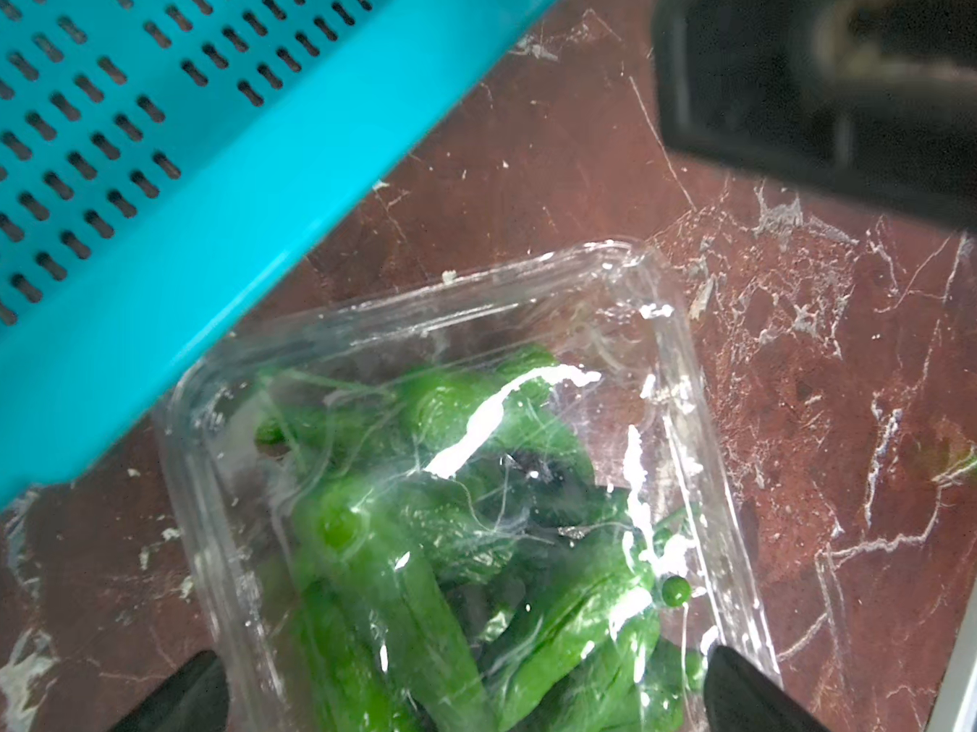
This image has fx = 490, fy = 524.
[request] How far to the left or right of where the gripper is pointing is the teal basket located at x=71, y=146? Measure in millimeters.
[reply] Left 122 mm
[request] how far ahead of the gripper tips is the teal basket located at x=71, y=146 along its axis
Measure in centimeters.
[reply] 10.5 cm
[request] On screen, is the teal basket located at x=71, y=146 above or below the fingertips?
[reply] Above
